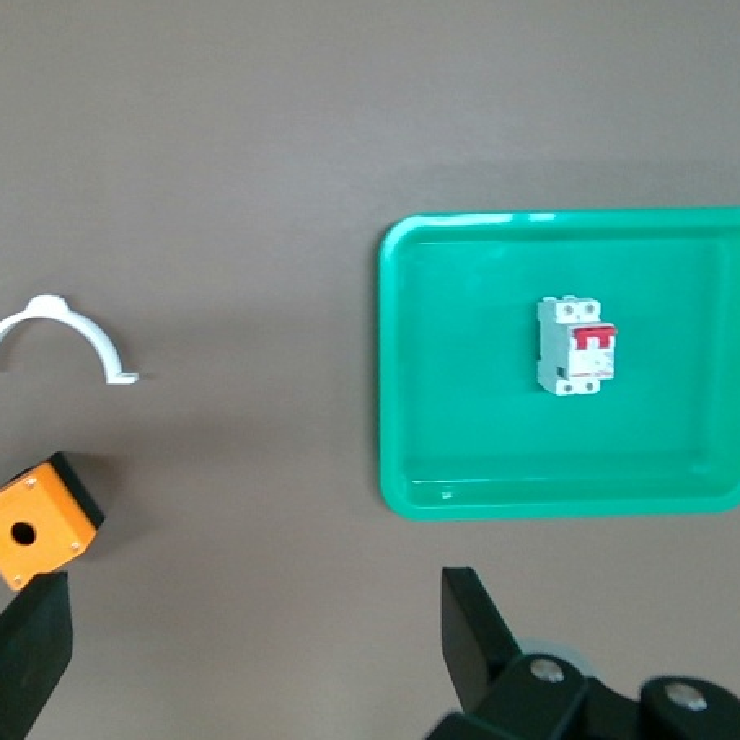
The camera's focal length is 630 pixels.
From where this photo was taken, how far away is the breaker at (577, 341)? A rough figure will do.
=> Along the camera's viewing axis, the breaker at (577, 341) is 489 millimeters out.
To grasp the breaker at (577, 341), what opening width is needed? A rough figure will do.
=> The width across the breaker at (577, 341) works out to 60 millimeters.
